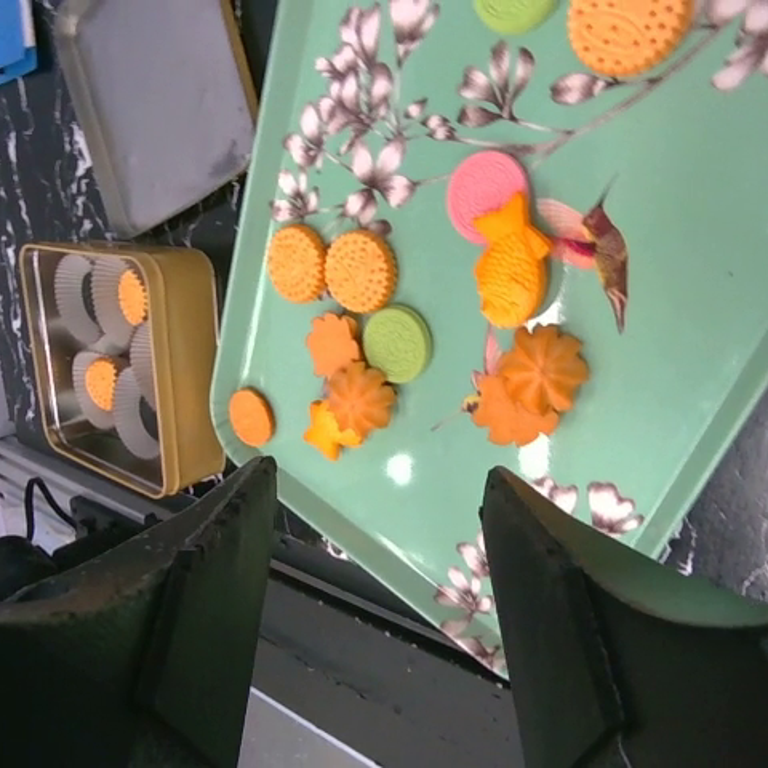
Is the orange cookie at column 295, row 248 inside a full-height crop that spans from the image's left edge to the gripper?
Answer: Yes
To centre the mint-green tray at column 743, row 152 in a zoomed-in view, which direction should the image itself be dragged, right or left?
Answer: Left
